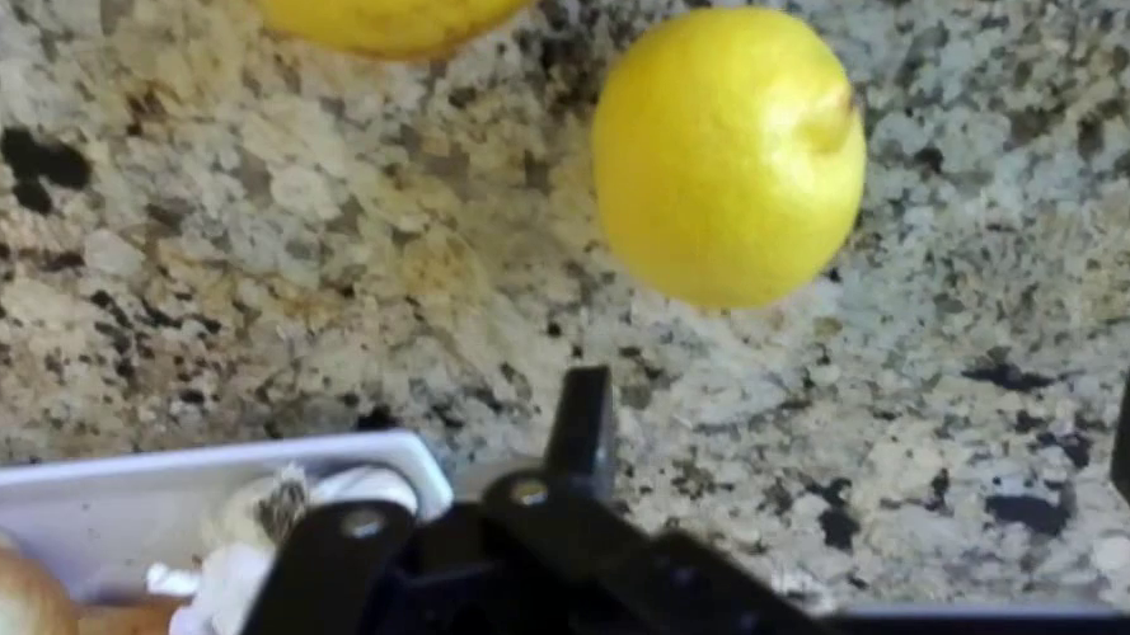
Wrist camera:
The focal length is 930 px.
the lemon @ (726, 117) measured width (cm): 6
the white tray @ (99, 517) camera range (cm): 33
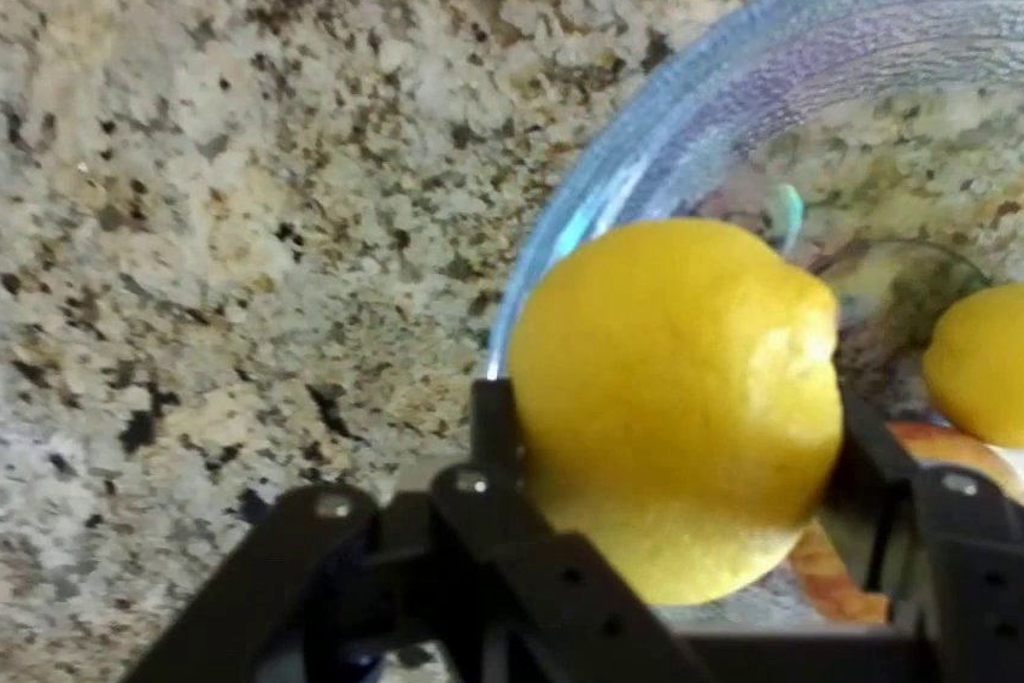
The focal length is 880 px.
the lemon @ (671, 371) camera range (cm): 14
